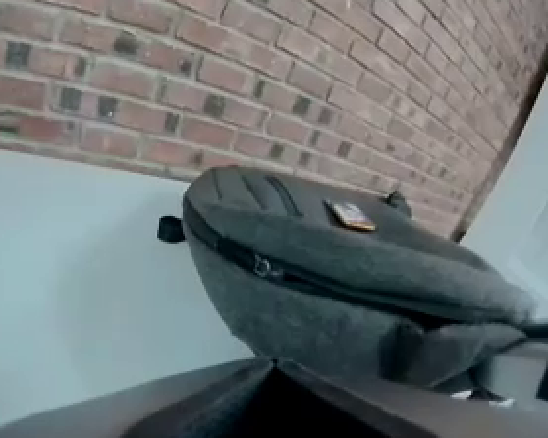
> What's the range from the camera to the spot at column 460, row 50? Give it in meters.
0.771 metres
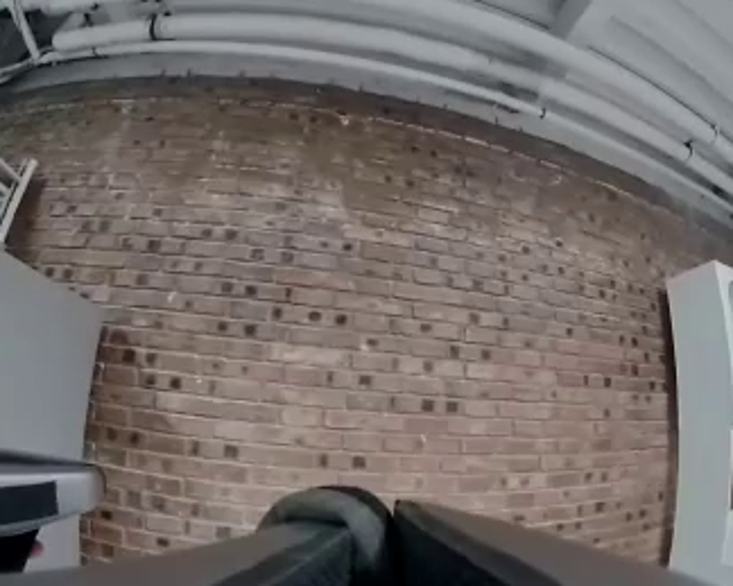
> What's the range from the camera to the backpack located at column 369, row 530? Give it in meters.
0.089 metres
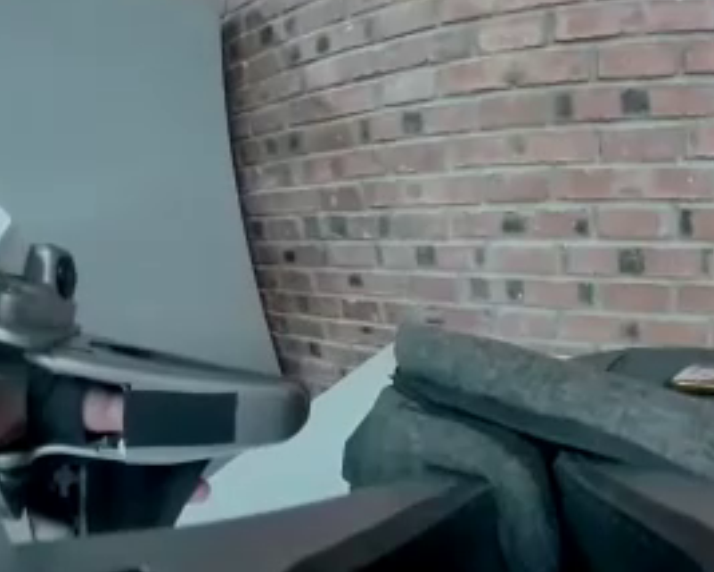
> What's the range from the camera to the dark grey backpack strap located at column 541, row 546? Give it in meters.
0.092 metres
